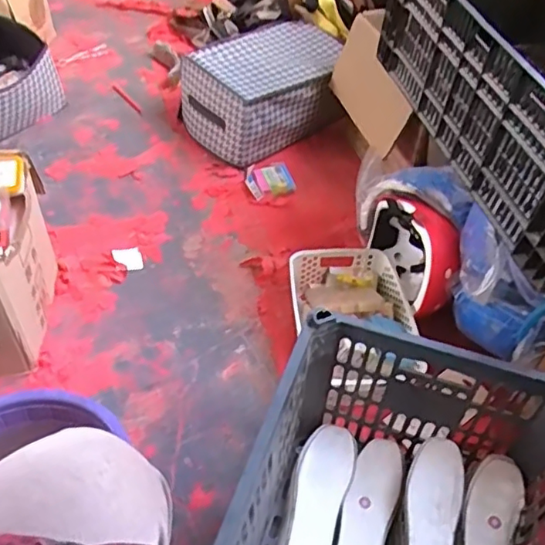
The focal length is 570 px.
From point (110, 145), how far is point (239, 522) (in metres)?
1.102

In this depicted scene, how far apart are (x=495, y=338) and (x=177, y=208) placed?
2.433ft

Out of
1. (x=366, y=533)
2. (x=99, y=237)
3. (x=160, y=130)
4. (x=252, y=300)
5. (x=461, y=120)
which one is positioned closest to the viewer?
(x=366, y=533)

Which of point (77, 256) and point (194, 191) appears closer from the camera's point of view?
point (77, 256)

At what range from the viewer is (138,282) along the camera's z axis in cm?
113.2

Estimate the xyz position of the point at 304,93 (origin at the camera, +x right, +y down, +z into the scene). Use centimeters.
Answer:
(7.7, -43.1, 138.6)

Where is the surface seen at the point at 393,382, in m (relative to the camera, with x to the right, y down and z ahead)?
(0.159, 0.145, 0.755)

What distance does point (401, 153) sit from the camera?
1.196 metres

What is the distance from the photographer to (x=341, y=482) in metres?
0.802

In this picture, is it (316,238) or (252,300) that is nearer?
(252,300)

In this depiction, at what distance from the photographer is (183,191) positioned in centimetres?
134.0

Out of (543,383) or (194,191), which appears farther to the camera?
(194,191)

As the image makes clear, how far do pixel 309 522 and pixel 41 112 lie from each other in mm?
1243

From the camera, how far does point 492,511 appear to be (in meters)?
0.741

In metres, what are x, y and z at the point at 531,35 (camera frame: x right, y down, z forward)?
(0.497, -0.456, 1.103)

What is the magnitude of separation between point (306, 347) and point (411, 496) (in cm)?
26.4

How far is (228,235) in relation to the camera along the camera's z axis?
1264 mm

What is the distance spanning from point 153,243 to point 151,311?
19.7cm

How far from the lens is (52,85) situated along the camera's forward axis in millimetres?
1468

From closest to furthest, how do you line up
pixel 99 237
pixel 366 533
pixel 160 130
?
pixel 366 533
pixel 99 237
pixel 160 130

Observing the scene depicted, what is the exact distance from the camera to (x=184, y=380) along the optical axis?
0.982m

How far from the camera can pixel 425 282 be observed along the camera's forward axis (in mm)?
986

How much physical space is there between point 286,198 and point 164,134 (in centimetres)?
39.8
